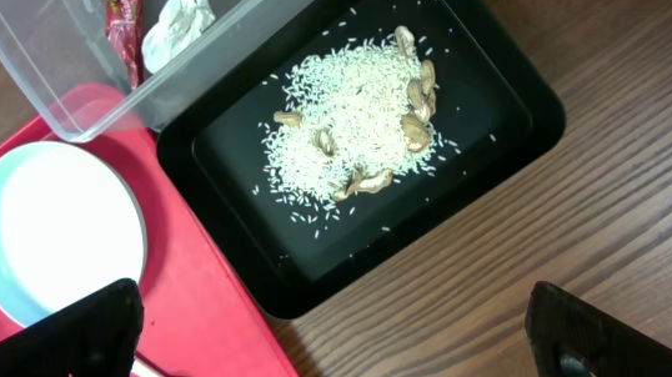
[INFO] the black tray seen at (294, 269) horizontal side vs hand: Left.
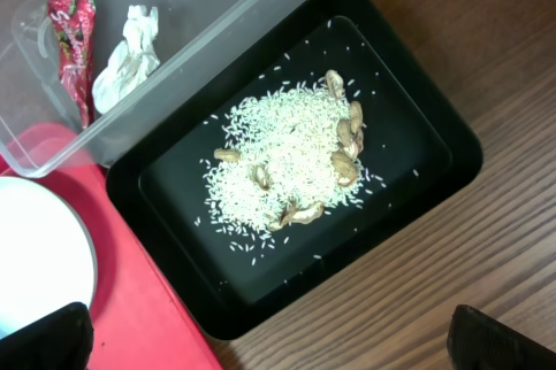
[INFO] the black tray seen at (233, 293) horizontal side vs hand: Left.
